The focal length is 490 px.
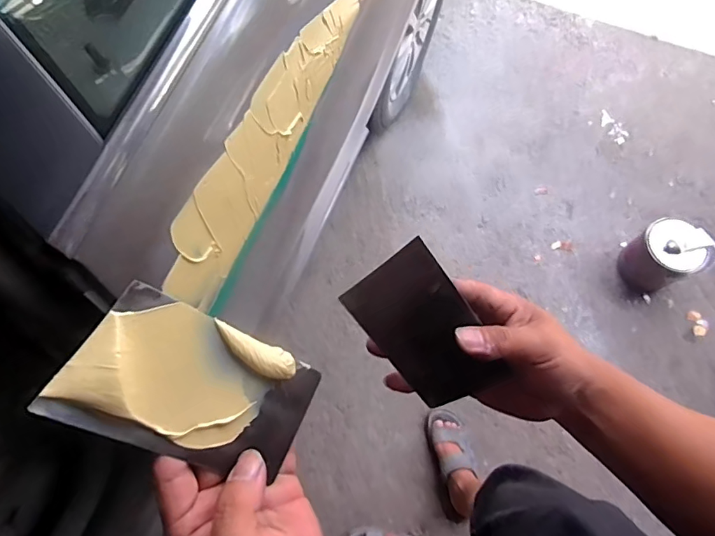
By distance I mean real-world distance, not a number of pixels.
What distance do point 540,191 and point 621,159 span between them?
0.305 m

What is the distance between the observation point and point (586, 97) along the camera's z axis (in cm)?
170.2

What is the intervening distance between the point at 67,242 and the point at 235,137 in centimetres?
18.9

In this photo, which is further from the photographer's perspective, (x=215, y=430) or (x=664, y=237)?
(x=664, y=237)

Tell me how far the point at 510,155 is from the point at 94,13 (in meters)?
1.205

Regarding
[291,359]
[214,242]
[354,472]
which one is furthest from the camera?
[354,472]

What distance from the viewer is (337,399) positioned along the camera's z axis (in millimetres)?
1305

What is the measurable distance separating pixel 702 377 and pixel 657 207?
51.4 cm

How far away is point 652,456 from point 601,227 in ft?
4.274

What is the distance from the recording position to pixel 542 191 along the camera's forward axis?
1.545 metres

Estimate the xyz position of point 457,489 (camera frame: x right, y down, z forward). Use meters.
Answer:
(0.233, 0.517, 1.155)

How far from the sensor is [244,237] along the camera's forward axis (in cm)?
55.2

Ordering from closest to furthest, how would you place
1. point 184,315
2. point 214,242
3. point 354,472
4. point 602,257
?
point 184,315 → point 214,242 → point 354,472 → point 602,257

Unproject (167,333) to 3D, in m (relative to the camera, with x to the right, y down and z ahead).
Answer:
(-0.099, 0.034, 0.253)

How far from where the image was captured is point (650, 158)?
159.6cm

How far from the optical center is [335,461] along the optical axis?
49.53 inches

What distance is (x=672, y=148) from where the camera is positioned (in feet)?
5.311

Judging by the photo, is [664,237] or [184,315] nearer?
[184,315]

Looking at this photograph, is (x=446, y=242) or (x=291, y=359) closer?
(x=291, y=359)

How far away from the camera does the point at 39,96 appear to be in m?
0.361

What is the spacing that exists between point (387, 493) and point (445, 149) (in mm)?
1039

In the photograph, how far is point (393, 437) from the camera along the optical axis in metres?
1.268

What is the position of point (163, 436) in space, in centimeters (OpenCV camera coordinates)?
(-10.1, 8.8, 25.3)
